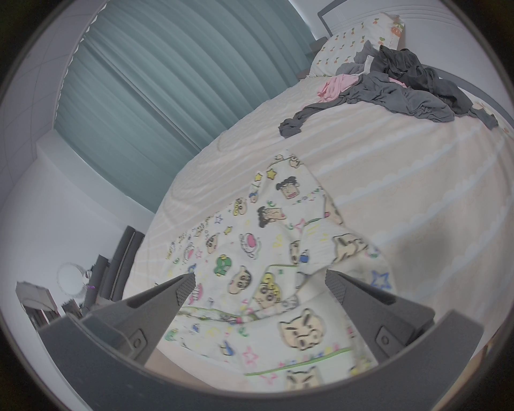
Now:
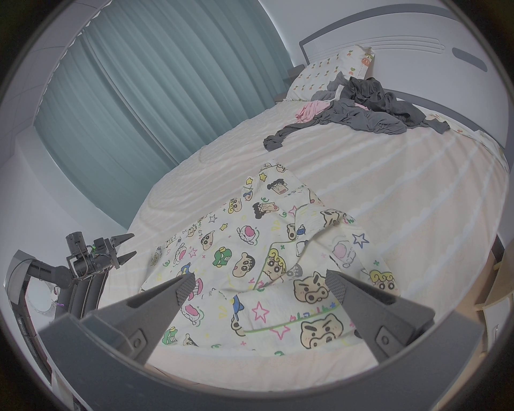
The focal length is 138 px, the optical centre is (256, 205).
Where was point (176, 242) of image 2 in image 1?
[186, 240]
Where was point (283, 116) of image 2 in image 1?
[305, 95]
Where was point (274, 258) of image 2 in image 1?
[268, 285]
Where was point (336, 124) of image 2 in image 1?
[367, 103]
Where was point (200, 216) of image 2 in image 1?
[208, 215]
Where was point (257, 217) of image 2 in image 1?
[260, 225]
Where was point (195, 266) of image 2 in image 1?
[199, 268]
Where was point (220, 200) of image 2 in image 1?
[228, 197]
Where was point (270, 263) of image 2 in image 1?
[262, 290]
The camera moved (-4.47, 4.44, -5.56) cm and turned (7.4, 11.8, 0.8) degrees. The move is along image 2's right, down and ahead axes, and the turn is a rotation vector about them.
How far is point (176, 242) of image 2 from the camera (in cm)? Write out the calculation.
In image 1: (186, 240)
Lens distortion: too large to triangulate
Depth ≈ 39.6 cm
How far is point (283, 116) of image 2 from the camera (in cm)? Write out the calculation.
In image 1: (305, 95)
Lens distortion: too large to triangulate
Depth ≈ 69.5 cm
